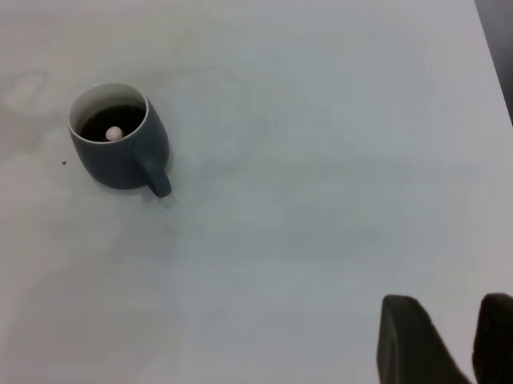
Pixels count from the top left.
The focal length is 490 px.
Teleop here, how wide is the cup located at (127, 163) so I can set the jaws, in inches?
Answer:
3.6 inches wide.
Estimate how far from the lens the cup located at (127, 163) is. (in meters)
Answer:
0.511 meters.
